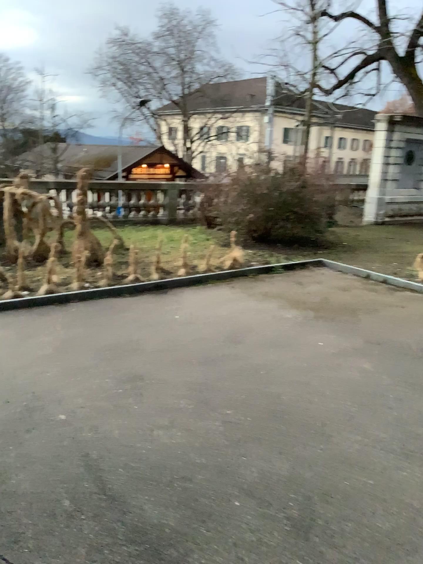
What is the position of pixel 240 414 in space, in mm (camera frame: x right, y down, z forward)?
(182, 855, 2898)

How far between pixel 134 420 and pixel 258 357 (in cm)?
129

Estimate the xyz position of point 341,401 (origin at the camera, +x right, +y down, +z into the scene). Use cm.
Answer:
(86, 83, 310)

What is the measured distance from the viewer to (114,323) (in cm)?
435

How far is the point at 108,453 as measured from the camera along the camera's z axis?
2.46 metres

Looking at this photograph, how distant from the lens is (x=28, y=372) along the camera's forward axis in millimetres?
3328

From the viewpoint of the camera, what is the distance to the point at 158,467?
237 centimetres

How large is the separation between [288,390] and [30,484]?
5.68 ft

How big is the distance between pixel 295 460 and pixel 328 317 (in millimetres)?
2449

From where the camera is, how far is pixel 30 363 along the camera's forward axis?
346cm

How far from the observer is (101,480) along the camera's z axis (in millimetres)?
2256

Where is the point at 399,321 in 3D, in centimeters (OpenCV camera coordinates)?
(187, 46, 465)

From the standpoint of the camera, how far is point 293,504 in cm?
215

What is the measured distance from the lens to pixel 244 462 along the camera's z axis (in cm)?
244

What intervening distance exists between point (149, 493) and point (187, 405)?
2.70 feet

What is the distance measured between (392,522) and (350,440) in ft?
2.00

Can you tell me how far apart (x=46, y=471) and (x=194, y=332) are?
6.79ft

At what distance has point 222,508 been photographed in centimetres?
211
